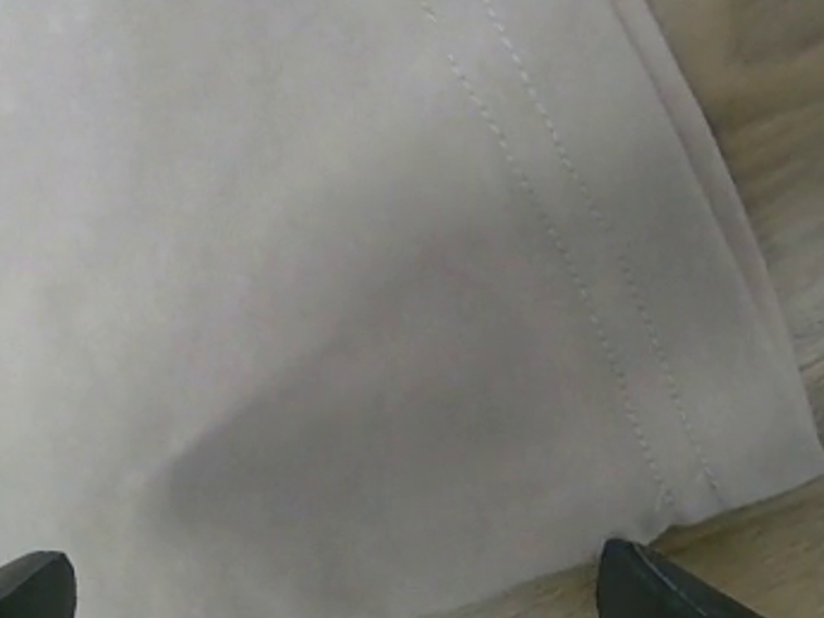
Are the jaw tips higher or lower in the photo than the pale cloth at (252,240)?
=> Lower.
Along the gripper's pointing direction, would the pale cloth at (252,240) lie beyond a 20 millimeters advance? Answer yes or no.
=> Yes.
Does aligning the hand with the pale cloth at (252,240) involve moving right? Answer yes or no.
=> No.
